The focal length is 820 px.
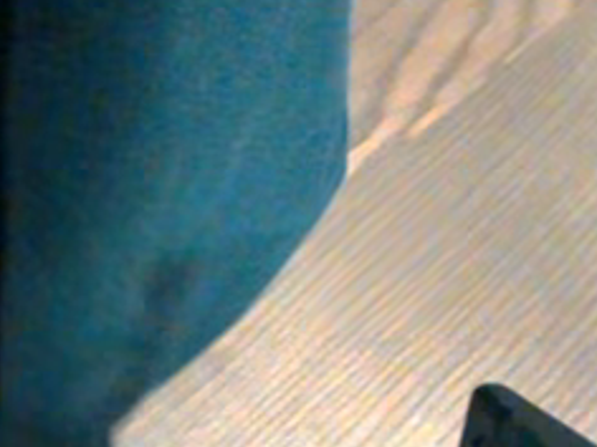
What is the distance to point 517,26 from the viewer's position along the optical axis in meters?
0.464

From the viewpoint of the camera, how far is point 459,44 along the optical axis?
44.9 cm

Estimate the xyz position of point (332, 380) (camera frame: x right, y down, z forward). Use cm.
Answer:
(1.2, 6.4, 35.4)

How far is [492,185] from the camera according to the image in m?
0.415

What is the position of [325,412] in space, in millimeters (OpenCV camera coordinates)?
(8, 76, 347)

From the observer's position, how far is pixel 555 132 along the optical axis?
0.438 meters

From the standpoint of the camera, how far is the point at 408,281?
0.382m

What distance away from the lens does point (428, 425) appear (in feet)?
1.169

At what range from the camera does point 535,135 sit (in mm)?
435

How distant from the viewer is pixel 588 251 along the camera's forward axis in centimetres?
41.2

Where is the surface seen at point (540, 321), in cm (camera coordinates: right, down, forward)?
(10.2, 4.2, 39.0)

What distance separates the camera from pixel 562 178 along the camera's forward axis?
427mm
